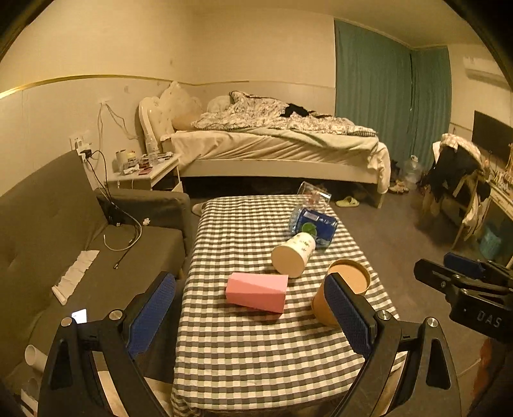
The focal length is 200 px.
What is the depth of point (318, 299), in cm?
28.6
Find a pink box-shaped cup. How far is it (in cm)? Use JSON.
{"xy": [262, 291], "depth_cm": 28.4}
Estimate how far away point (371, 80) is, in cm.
211.8
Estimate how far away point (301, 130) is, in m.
1.39
